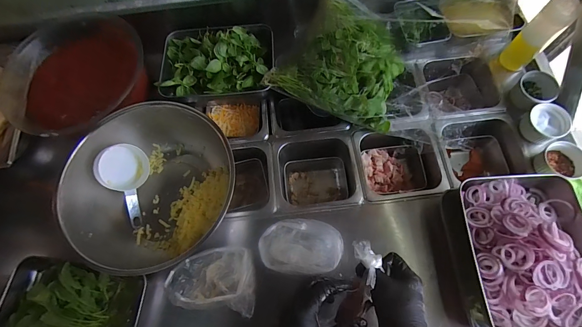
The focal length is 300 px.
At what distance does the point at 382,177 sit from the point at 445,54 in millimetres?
347

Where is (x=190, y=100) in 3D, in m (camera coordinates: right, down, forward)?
(-0.233, -0.146, 0.697)

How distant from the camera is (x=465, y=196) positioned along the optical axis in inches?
21.06

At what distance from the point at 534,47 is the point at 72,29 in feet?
3.328

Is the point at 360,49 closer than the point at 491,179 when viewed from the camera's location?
No

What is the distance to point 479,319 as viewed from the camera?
1.641 feet

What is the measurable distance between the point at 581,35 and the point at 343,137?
0.477 metres

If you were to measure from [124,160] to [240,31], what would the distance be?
39.1 centimetres

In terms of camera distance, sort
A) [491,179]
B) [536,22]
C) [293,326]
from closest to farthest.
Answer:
[293,326] < [491,179] < [536,22]

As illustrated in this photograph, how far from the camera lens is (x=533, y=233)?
466mm

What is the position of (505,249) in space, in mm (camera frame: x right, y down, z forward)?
(332, 134, 466)

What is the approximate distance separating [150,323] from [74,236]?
21.6 cm

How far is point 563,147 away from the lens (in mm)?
596

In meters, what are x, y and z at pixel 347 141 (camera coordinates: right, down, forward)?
(0.121, -0.047, 0.647)

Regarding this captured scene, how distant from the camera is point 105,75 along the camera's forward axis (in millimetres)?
707

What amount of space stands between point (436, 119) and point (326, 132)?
0.239 m

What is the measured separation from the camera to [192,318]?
4.047 feet

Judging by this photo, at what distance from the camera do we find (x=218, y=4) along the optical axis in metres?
0.754

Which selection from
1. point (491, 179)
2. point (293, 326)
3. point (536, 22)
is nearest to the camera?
point (293, 326)

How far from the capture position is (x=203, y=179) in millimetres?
617

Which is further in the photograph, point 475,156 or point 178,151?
point 475,156

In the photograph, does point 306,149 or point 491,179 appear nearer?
point 491,179

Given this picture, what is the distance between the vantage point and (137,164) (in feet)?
2.086
